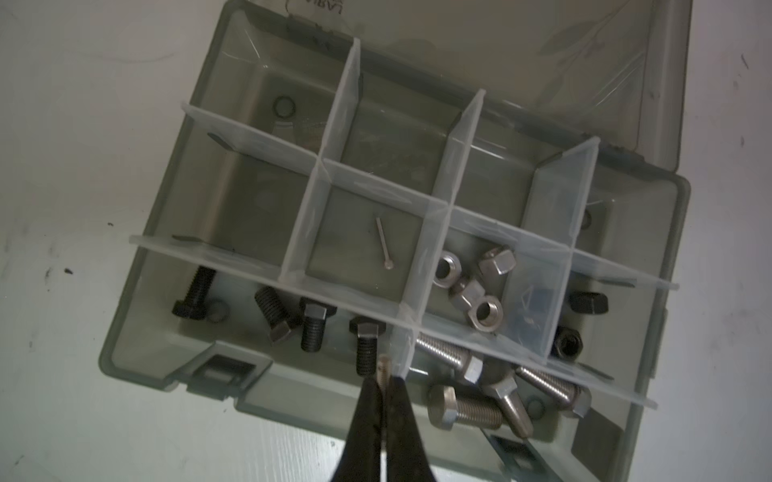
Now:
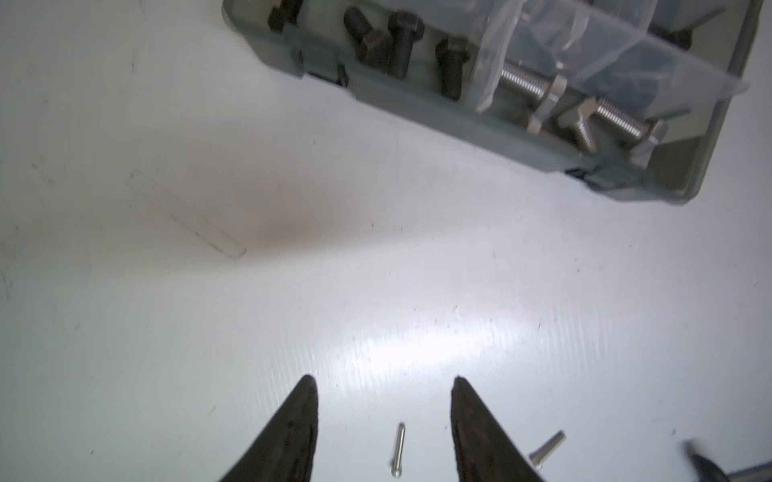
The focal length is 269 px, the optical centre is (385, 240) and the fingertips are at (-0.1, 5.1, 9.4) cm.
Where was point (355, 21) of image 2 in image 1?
[269, 307]
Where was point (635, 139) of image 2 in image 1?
[564, 402]
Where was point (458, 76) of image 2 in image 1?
[372, 356]
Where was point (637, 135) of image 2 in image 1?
[565, 398]
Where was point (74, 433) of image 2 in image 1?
out of view
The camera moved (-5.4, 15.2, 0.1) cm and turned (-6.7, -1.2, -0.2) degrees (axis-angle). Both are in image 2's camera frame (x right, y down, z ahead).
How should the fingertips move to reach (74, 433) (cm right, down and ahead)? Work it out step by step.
In image 1: out of view, so can't triangulate
Estimated depth ≈ 19.2 cm
Right of the camera ≈ -22.3 cm
Down from the camera ≈ 12.9 cm
From the fingertips = (right, down, depth) - fingertips = (-22.3, 12.9, 19.2) - (-0.1, 5.1, 9.4) = (-22.2, 7.8, 9.8) cm
Between the fingers? no
